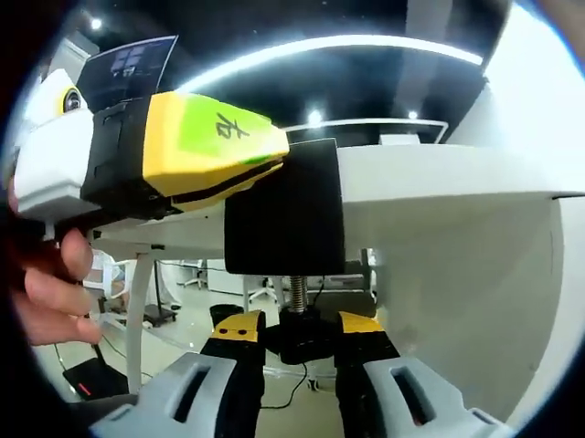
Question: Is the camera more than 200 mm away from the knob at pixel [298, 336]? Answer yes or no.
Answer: no

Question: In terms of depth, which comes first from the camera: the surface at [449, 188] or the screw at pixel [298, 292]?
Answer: surface at [449, 188]

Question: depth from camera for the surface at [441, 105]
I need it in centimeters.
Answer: 221.5

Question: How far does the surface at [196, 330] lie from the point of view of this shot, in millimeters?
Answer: 1279

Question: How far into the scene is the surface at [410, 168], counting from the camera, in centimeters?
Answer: 6.7

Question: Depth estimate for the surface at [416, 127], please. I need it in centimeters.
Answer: 278.3

